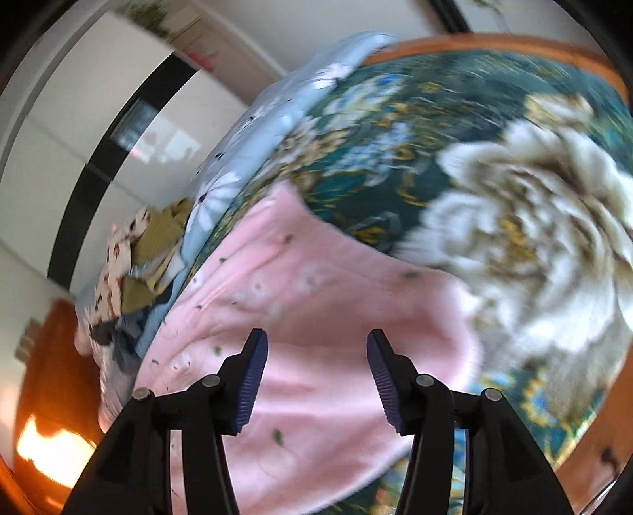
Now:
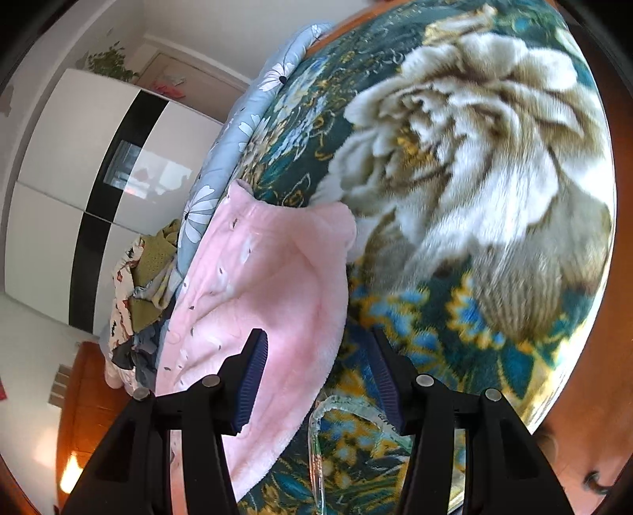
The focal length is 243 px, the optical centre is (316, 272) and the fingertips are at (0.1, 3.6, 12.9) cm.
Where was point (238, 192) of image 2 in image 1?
[289, 199]
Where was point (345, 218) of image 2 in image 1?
[465, 297]
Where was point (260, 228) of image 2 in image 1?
[335, 261]
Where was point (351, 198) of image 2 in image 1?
[457, 268]
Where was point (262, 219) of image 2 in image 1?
[336, 251]
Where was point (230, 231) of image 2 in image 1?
[279, 245]
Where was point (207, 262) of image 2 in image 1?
[235, 267]
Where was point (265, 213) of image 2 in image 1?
[340, 245]
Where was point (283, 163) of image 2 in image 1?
[348, 182]
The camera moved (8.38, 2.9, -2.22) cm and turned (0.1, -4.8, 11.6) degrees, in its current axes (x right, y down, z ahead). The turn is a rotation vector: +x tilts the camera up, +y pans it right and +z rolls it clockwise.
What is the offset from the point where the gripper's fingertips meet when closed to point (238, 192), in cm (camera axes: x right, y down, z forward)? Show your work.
Same point in image 1: (289, 199)
Lens distortion: too large to triangulate
Depth ≈ 31.9 cm
Right of the camera ≈ -11.0 cm
Down from the camera ≈ -11.3 cm
Offset = (right, down, depth) - fingertips = (-11.0, -11.3, 31.9) - (0.1, 3.6, 12.9) = (-11.1, -14.9, 19.0) cm
Would the fingertips close on that exact spot? no
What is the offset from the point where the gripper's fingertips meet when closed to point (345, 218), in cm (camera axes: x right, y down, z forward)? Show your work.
Same point in image 1: (465, 297)
Lens distortion: too large to triangulate
Depth ≈ 15.4 cm
Right of the camera = (x - centre x) × depth / focal length = (345 - 316) × 15.4 / 243 = 1.8 cm
Down from the camera = (y - centre y) × depth / focal length = (218 - 272) × 15.4 / 243 = -3.4 cm
Offset = (right, down, depth) - fingertips = (1.8, -3.4, 15.4) - (0.1, 3.6, 12.9) = (1.7, -7.0, 2.5) cm
Would the fingertips close on that exact spot? no
